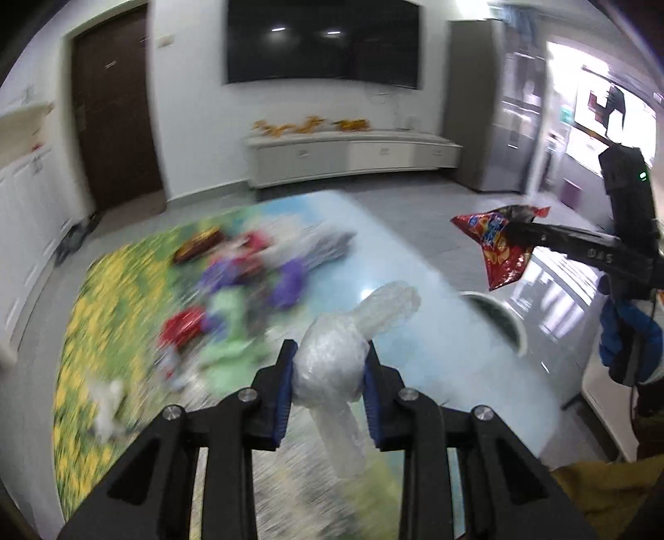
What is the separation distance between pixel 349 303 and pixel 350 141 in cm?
157.9

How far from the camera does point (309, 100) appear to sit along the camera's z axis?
1477mm

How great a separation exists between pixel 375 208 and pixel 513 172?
1813 mm

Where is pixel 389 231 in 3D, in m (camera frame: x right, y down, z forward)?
(0.107, -0.083, 0.427)

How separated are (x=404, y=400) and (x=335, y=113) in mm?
2007

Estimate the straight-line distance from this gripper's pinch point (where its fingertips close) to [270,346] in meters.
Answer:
0.144

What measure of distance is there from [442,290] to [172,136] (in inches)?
70.64

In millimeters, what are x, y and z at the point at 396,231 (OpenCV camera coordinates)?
(375, -264, 1345)

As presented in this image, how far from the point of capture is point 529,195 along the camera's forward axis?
224.0 centimetres

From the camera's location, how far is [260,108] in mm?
1389

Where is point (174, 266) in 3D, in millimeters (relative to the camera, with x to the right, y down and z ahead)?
(-244, -22, 354)

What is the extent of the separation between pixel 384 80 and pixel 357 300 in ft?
6.632

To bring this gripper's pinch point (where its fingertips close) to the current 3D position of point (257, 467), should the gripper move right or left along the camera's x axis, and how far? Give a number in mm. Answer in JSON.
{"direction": "left", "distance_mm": 58}

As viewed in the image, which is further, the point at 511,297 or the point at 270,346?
the point at 511,297

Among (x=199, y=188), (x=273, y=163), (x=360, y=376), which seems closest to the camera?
(x=360, y=376)

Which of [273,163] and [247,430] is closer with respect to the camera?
[247,430]

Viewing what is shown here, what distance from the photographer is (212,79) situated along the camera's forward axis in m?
1.119

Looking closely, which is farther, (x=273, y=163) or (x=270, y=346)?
(x=273, y=163)

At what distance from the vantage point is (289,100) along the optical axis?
142.5cm

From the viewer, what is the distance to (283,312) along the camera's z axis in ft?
0.957

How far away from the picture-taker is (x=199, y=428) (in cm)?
6.6

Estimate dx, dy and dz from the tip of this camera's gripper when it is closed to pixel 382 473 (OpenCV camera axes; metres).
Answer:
(0.044, 0.123, 0.030)

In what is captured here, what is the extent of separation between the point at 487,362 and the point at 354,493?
0.196 metres

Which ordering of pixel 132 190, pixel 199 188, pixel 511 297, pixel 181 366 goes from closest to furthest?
1. pixel 181 366
2. pixel 511 297
3. pixel 199 188
4. pixel 132 190

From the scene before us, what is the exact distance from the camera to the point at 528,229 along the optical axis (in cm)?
16.1

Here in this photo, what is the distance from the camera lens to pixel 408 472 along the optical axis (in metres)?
0.051

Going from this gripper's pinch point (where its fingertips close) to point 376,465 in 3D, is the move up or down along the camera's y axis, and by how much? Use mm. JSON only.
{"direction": "down", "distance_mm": 117}
